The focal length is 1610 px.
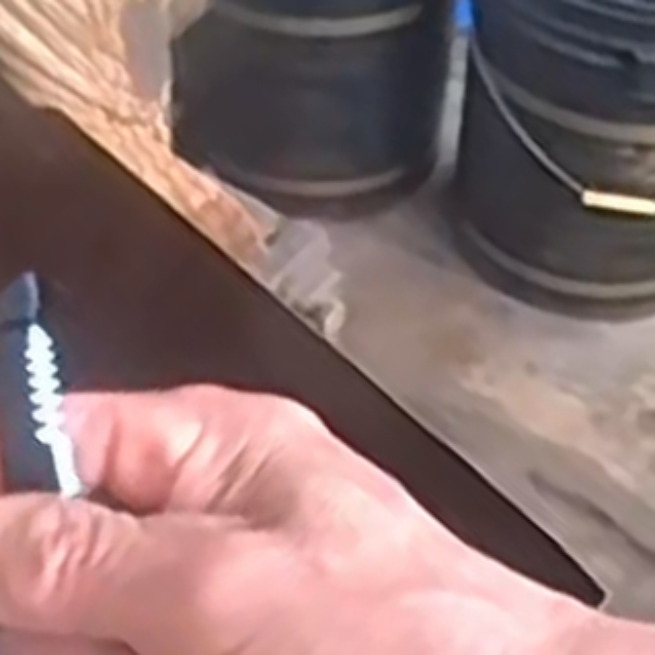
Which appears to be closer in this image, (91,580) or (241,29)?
(91,580)

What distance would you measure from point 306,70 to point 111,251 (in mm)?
1331

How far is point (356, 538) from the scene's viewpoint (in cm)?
28.0

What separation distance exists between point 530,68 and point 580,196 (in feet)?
0.509

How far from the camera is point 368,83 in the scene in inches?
73.15

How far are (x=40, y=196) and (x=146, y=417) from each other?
10.68 inches

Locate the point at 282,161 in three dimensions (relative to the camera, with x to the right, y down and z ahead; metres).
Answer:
(-0.054, -0.198, 1.913)

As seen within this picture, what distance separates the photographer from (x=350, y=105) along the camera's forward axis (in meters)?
1.877

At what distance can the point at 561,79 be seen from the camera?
1.656m

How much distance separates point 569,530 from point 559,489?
4.7 centimetres

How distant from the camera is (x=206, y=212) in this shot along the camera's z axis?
2.125 ft

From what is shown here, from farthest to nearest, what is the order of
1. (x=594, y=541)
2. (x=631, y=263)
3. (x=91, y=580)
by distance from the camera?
(x=631, y=263), (x=594, y=541), (x=91, y=580)

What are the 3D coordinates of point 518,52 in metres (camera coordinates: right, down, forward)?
(0.200, -0.288, 1.681)

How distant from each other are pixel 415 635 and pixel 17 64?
35.4 cm

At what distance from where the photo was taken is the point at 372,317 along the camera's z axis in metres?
1.787

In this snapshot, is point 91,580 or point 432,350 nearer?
point 91,580

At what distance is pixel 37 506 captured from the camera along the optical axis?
0.964 feet

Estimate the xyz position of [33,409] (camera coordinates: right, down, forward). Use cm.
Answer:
(-5.5, 1.5, 30.3)

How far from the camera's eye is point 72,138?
528mm

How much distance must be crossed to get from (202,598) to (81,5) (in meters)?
0.339

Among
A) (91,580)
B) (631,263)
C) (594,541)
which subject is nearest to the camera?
(91,580)

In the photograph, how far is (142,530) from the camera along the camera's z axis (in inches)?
11.35

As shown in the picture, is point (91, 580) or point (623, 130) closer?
point (91, 580)
